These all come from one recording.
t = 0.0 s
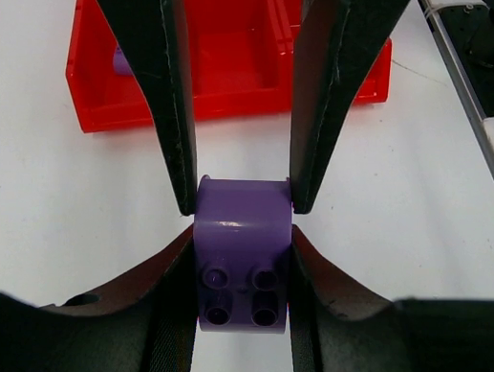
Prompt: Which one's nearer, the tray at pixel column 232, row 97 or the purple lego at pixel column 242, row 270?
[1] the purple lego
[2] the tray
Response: [1]

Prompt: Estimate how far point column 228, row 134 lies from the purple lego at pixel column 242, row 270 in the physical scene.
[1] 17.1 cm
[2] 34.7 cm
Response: [2]

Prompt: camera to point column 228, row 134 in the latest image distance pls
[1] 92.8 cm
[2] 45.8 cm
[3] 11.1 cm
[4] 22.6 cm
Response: [2]

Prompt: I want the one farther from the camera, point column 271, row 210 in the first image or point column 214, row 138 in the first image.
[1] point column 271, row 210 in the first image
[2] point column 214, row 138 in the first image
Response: [2]

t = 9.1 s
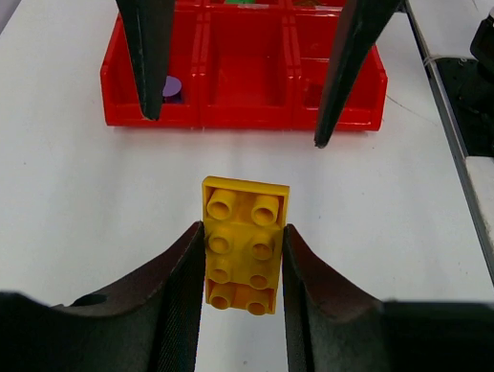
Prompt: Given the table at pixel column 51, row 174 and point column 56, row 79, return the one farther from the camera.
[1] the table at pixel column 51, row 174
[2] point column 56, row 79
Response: [2]

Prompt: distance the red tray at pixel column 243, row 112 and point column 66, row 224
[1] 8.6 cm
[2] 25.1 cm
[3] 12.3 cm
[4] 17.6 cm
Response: [2]

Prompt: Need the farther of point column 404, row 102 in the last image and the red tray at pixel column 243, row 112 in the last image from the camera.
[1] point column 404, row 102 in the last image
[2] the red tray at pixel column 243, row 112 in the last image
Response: [1]

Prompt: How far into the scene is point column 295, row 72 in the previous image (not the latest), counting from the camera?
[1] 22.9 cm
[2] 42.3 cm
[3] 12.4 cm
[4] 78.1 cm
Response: [3]

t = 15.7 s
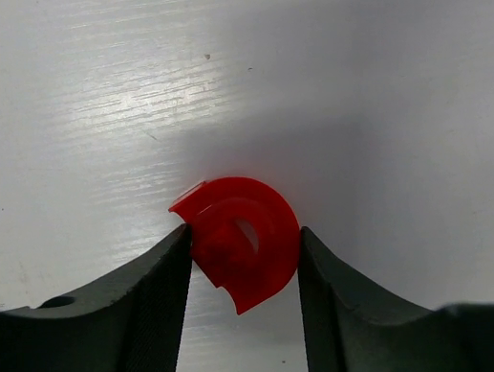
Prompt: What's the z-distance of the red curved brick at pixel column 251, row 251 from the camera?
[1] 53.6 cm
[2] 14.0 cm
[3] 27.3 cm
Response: [2]

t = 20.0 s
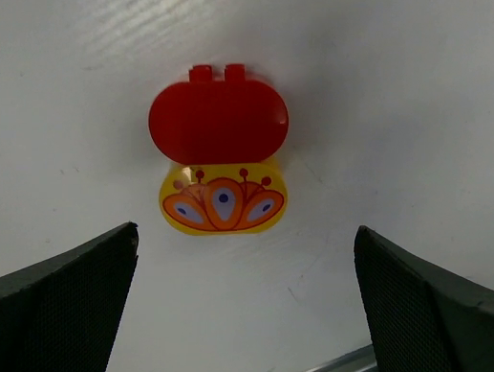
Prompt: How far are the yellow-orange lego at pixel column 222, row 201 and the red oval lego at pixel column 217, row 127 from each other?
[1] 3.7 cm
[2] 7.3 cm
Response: [1]

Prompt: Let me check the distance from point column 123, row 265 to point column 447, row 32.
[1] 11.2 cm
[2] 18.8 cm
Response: [2]

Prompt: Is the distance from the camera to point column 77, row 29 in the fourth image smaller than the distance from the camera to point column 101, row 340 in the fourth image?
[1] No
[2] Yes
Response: [1]

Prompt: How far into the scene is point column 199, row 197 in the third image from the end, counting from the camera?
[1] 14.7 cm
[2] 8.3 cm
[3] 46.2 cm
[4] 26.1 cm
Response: [3]

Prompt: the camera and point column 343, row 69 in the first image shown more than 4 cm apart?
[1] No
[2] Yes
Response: [2]

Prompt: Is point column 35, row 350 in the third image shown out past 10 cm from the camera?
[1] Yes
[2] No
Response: [2]

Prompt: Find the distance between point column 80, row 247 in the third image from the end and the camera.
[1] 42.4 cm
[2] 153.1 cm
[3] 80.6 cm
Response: [1]

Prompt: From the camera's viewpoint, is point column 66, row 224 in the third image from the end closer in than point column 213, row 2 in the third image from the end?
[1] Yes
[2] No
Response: [1]

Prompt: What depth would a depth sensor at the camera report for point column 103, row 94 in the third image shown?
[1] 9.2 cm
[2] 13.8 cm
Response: [2]

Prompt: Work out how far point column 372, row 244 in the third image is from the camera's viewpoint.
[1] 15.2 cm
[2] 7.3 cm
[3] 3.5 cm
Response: [1]

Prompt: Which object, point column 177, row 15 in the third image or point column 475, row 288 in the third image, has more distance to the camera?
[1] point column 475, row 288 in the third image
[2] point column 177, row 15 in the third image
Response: [1]

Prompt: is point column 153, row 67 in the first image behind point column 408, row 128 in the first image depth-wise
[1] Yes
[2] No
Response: [2]

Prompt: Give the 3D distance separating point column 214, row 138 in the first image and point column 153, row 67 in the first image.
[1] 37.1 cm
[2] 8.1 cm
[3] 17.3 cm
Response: [1]

